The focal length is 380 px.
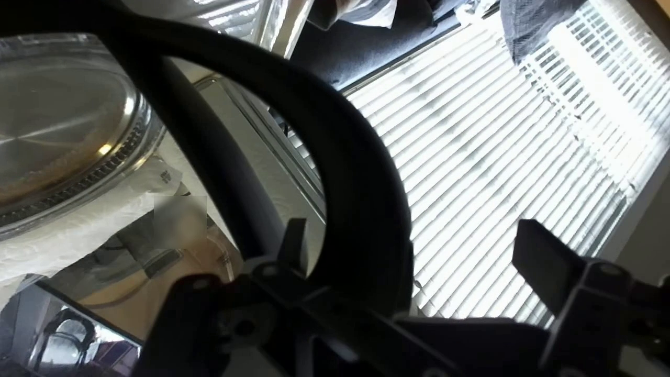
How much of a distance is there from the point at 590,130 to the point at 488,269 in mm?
1041

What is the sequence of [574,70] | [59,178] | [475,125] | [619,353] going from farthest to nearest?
1. [574,70]
2. [475,125]
3. [59,178]
4. [619,353]

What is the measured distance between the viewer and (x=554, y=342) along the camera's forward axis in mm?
77

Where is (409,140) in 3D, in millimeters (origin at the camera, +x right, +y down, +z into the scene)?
(271, -192, 1463)

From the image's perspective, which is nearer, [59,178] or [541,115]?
[59,178]

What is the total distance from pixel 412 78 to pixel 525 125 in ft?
1.989

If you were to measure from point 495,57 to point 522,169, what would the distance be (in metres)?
0.548

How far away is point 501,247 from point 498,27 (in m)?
1.066

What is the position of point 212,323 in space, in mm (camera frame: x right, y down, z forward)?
(-32, 34, 97)

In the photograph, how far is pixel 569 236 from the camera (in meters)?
1.640

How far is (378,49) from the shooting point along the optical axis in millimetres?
1080

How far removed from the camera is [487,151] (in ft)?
5.274

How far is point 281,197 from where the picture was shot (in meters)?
0.340

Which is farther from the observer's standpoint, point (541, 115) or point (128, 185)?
point (541, 115)

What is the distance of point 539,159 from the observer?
1.716 meters

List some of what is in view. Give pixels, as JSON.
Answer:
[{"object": "black handle", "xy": [361, 194]}]

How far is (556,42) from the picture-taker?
78.42 inches

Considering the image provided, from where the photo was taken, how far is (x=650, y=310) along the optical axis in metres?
0.111
